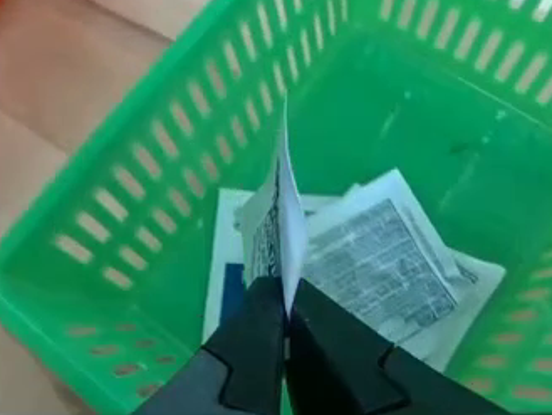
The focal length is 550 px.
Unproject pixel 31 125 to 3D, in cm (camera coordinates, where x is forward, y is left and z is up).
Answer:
(18.6, 8.6, 2.9)

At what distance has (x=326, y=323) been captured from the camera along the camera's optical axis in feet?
0.285

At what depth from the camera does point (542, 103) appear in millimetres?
169

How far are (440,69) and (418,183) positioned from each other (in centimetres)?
4.0

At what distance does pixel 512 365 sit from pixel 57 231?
0.109 m

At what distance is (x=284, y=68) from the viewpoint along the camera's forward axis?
0.166m

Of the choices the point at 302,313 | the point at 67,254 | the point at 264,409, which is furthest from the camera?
the point at 67,254

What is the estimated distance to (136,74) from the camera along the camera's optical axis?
7.51 inches

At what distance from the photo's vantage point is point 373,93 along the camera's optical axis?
0.180 metres

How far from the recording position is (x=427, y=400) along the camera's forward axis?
6.4 centimetres

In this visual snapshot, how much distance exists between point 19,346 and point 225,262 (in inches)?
2.68

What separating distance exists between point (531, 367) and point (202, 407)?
3.52 inches

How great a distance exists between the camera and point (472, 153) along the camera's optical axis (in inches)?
6.77

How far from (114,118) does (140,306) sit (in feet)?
0.205

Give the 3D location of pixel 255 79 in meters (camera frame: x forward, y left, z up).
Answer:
(0.156, 0.006, 0.036)

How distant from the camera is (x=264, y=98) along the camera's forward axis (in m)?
0.165

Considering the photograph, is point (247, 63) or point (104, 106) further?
point (104, 106)

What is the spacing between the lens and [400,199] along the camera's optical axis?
6.21 inches

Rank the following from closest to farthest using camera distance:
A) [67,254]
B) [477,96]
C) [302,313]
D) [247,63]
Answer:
[302,313], [67,254], [247,63], [477,96]

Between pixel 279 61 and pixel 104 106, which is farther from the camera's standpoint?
pixel 104 106

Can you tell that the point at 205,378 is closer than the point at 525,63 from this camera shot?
Yes

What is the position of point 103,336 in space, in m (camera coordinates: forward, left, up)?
(0.126, 0.041, -0.030)

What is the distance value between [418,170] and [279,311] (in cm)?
9.6
